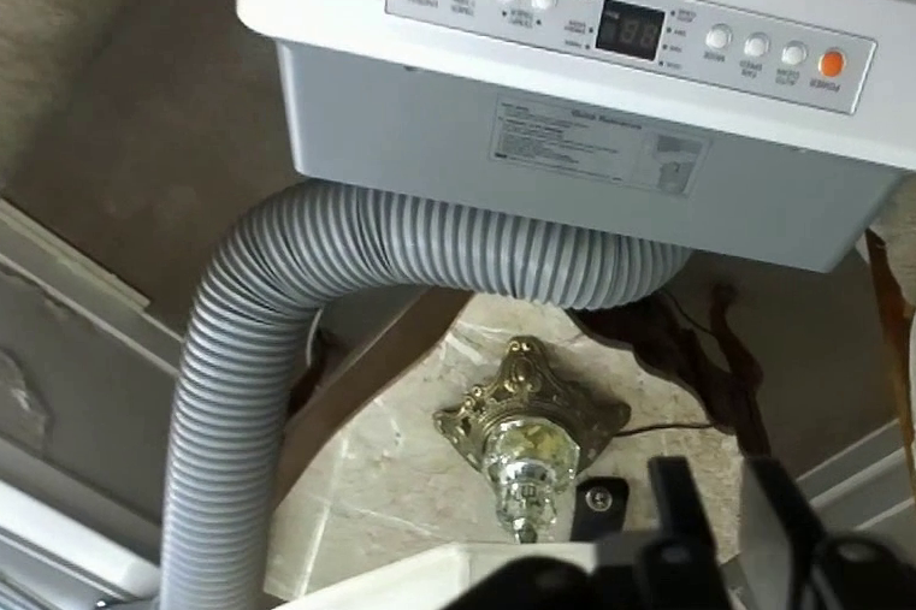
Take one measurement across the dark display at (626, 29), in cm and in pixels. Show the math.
Actual span ≈ 4.0 cm
Endpoints: (599, 23), (660, 37)
Apparent span = √((660 − 599)² + (37 − 23)²) = 63 px
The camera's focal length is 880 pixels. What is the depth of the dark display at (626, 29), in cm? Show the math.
Distance from the camera = focal length × actual span / apparent span = 880 × 4.0 / 63 = 55.9 cm
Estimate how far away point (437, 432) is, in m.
1.109
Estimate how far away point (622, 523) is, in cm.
116.9
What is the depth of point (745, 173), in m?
0.648
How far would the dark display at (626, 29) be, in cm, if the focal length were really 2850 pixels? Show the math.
Distance from the camera = focal length × actual span / apparent span = 2850 × 4.0 / 63 = 181.0 cm
